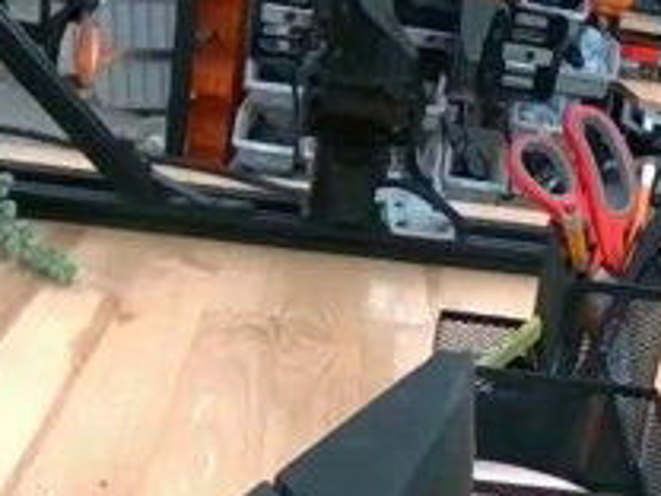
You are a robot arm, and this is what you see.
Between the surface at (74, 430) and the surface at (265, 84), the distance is 75.7 inches.
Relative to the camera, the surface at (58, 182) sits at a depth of 30.9 inches.
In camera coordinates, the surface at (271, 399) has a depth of 21.3 inches.
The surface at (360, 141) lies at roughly 29.6 inches from the camera.
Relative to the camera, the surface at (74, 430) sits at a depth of 19.4 inches.
